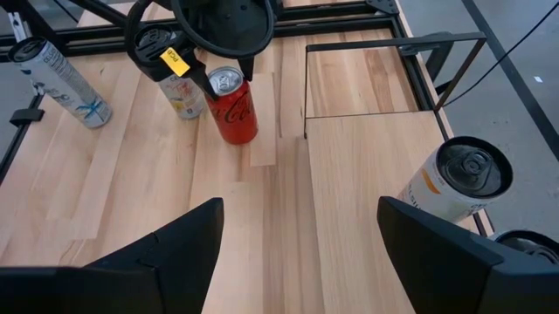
1. I need to know whether the silver can at x=183, y=92 is less than 200mm from the hand's fingertips. (yes/no)
no
2. Are you pointing at the red cola can at x=231, y=109 closely enough that the miss is under 33mm? (yes/no)
no
